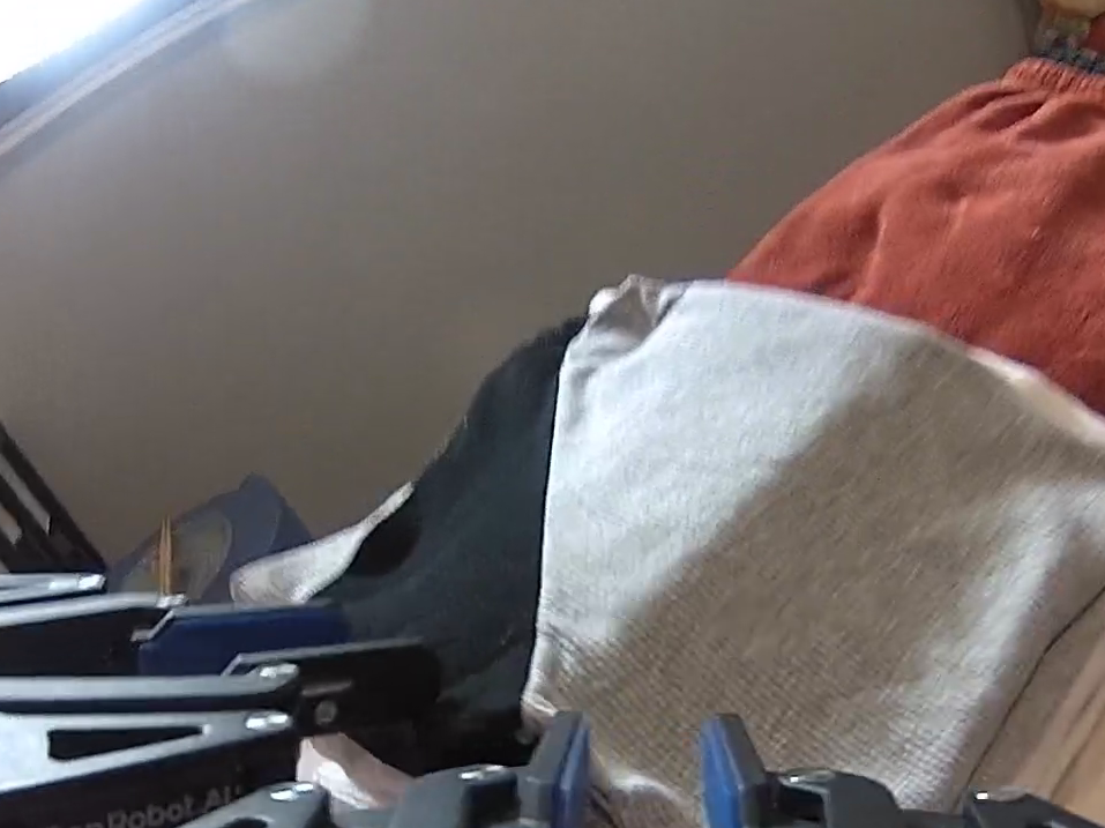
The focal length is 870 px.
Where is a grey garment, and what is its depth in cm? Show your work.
Location: (814, 524)
Endpoints: (542, 578), (1059, 637)
Span in pixels = √((1059 − 542)² + (637 − 578)²) = 520 px
True span ≈ 13.8 cm
Distance from the camera = focal length × true span ÷ span in pixels = 870 × 13.8 ÷ 520 = 23.1 cm
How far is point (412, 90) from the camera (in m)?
1.052
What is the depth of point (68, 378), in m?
0.933
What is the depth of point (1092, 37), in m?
1.444
